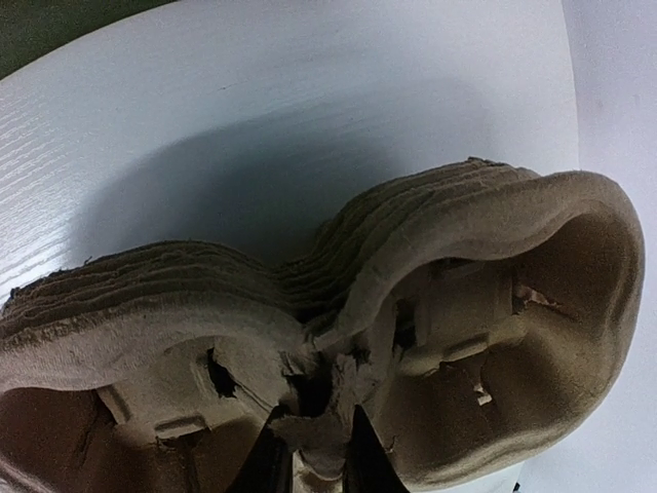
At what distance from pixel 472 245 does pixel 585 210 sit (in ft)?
0.13

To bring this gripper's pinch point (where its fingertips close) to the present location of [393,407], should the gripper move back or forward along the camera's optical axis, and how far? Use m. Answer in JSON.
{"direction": "forward", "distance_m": 0.026}

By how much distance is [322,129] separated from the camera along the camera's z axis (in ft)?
0.46

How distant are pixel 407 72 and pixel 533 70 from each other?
0.11 meters

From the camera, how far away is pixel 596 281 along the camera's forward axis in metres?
0.09

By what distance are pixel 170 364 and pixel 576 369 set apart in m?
0.15

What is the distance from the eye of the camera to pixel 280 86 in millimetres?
127

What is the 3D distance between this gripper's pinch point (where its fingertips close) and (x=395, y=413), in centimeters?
3.9

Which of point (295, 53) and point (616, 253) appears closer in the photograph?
point (616, 253)

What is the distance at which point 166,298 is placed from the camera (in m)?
0.07

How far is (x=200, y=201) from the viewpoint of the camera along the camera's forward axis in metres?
0.13

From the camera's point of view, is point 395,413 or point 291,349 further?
point 395,413

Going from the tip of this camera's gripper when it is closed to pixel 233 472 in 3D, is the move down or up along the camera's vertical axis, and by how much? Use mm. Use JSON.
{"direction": "down", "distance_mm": 30}

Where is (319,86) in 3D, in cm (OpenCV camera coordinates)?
(0.0, -6.3, 13.3)

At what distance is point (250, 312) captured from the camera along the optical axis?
70 mm

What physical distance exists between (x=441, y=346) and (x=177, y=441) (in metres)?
0.11

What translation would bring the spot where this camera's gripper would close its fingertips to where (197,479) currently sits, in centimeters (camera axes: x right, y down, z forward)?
(-4.4, 3.4, 0.8)

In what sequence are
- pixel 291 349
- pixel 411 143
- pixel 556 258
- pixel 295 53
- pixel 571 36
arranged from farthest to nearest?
pixel 571 36 > pixel 411 143 > pixel 295 53 > pixel 556 258 > pixel 291 349

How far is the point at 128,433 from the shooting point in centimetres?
10.6

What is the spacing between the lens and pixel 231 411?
116 millimetres

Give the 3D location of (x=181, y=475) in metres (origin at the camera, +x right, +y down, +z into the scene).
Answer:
(-0.051, 0.087, 0.103)

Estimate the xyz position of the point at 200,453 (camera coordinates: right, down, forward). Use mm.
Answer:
(-44, 80, 109)

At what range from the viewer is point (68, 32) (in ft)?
0.29

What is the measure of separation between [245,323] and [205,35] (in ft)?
0.34

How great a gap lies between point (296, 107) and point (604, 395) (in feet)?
0.54

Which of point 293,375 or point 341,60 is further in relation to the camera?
point 341,60

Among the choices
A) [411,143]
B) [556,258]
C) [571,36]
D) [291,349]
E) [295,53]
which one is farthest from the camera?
[571,36]
